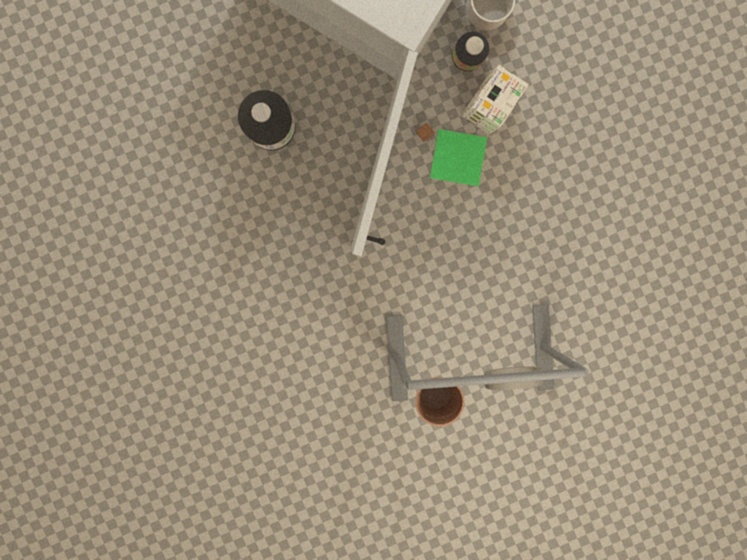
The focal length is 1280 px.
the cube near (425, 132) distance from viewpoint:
7.7ft
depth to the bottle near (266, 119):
6.8ft
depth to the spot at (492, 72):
7.3ft
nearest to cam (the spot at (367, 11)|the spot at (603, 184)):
the spot at (367, 11)
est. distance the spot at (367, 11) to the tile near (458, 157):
1.7ft
